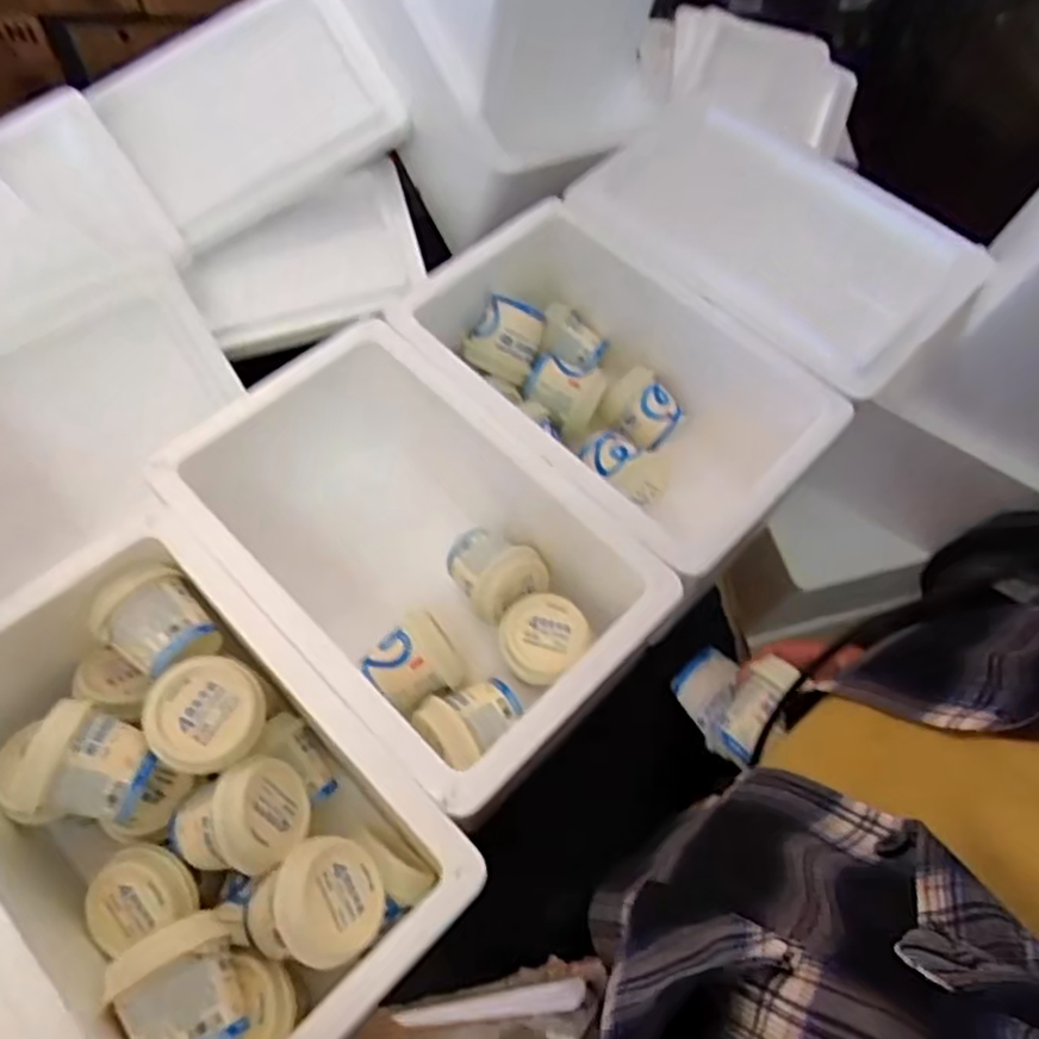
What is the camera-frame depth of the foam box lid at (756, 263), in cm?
70.9
